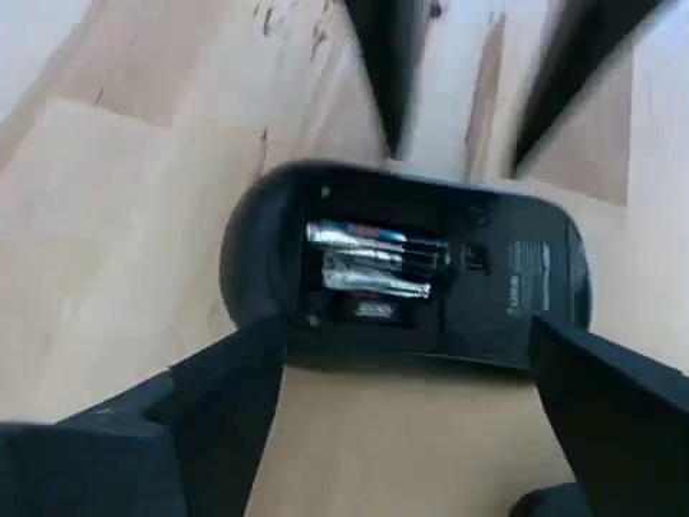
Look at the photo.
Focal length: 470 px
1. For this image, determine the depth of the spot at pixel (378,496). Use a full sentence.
The range from the camera to the spot at pixel (378,496) is 132 millimeters.
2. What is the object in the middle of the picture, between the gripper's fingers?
An upside-down computer mouse
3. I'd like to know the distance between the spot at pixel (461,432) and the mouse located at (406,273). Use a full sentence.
The estimated distance from the mouse located at (406,273) to the spot at pixel (461,432) is 55 millimeters.
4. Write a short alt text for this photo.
A black wireless mouse lies upside down on a wooden surface with its battery compartment open.
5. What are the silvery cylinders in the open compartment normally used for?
Supplying electrical power
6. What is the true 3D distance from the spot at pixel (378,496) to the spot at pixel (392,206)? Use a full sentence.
A straight line from the spot at pixel (378,496) to the spot at pixel (392,206) would be 83 millimeters long.
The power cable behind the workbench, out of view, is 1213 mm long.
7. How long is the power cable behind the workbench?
1213 mm
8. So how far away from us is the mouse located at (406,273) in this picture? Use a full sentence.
The mouse located at (406,273) is at a depth of 126 millimeters.
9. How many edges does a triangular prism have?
Nine
